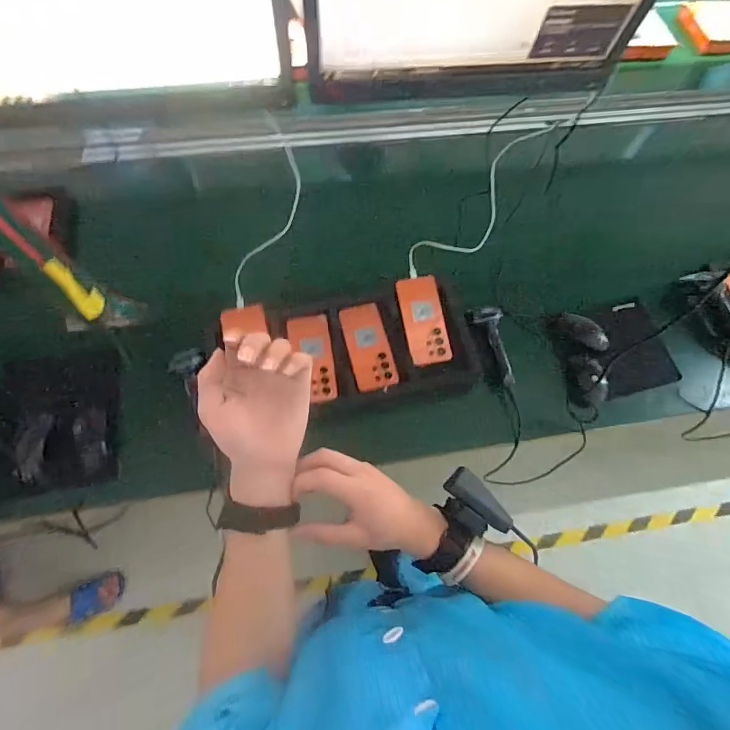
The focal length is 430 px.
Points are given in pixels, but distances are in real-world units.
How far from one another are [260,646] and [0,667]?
1.314m

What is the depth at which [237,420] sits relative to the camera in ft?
1.238

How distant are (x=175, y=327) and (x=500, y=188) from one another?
67.9cm

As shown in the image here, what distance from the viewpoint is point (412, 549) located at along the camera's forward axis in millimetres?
410

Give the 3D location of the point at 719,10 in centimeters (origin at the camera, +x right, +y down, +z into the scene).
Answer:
(98.8, -99.0, 120.1)

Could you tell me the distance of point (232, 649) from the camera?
0.381 m

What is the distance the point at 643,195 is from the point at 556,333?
0.989 m

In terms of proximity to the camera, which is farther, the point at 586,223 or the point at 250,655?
the point at 586,223

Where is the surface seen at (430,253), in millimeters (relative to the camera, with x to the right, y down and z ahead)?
(125, -212, 822)

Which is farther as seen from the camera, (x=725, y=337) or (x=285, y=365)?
(x=725, y=337)

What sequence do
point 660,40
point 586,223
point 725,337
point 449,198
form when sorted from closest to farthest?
1. point 449,198
2. point 725,337
3. point 660,40
4. point 586,223

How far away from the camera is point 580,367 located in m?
0.848

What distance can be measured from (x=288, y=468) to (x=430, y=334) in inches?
19.09

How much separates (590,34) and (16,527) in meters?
1.729

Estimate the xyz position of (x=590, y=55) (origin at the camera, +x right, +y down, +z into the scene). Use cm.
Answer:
(26.4, -36.2, 50.3)

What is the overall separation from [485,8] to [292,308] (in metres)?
0.514

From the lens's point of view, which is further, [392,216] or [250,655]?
[392,216]

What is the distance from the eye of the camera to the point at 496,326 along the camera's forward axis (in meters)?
0.815

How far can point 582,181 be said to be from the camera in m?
1.755

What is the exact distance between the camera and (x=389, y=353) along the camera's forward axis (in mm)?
793

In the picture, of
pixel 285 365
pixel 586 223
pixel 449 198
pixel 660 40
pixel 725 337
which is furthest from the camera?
pixel 586 223

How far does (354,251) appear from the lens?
82.4 centimetres

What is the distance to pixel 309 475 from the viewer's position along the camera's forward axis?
39.7 cm
